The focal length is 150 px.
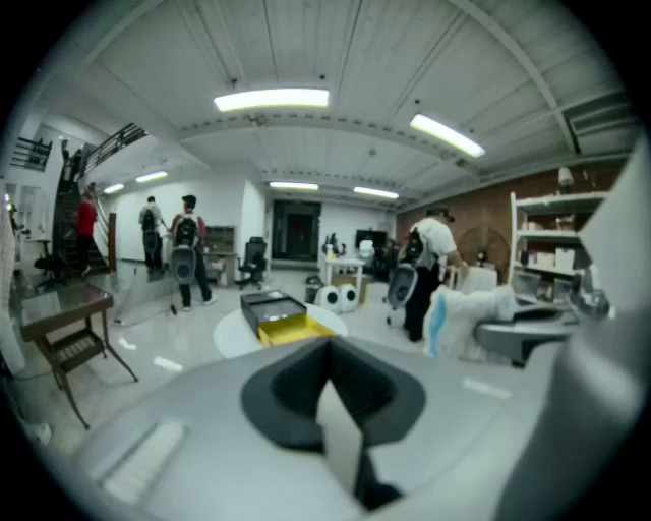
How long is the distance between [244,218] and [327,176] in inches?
91.27

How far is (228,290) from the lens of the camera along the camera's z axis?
261.4 centimetres

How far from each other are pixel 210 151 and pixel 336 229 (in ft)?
13.701

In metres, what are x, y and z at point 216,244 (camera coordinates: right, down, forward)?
(-2.369, -0.327, 2.891)

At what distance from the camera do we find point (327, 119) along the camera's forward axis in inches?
68.77

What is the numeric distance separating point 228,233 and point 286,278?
1.771 m

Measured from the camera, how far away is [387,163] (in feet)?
9.289

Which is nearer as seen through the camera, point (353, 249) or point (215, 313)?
point (215, 313)

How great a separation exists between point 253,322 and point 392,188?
465.6 cm

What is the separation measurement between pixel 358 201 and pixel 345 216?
671 millimetres

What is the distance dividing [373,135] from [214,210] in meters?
3.385

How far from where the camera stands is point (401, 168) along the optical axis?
293.5cm

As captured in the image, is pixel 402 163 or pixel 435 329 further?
pixel 402 163

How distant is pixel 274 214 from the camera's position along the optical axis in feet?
16.101

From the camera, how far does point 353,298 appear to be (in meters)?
2.207

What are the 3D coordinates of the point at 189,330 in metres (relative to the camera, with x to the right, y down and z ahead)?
(-1.487, 0.771, 1.257)

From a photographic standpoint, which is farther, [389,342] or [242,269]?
[242,269]

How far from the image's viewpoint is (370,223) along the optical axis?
17.641ft

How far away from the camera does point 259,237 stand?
329.8 centimetres

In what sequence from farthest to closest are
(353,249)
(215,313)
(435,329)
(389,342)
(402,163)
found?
(353,249) → (402,163) → (215,313) → (389,342) → (435,329)

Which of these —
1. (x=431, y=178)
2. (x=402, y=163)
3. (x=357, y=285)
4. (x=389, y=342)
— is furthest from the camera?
(x=431, y=178)

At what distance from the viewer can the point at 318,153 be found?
8.883 feet

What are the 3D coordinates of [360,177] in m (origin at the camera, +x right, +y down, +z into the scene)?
(0.918, -2.181, 3.717)
